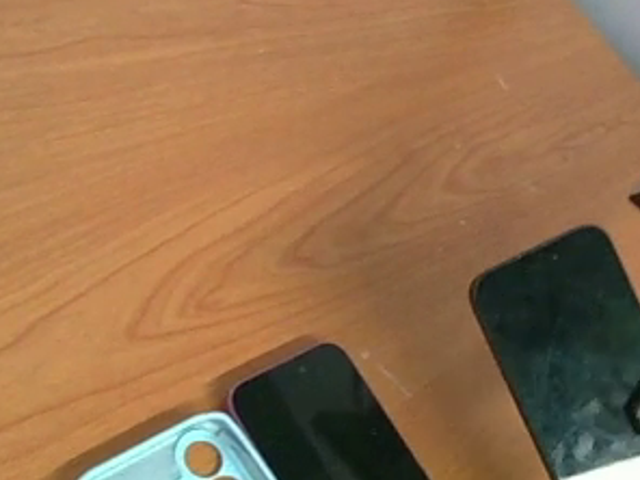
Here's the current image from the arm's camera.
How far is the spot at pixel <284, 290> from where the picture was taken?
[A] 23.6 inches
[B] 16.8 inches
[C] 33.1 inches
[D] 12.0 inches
B

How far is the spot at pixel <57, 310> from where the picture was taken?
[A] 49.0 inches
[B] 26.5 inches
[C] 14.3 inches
C

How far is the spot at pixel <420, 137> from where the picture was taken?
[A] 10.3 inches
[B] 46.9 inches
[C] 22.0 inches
C

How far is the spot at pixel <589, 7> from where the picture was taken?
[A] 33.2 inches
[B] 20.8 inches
A

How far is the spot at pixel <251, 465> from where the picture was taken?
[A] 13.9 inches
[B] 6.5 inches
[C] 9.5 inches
A

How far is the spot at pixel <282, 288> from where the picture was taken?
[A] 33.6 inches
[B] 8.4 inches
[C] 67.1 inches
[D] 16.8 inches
D

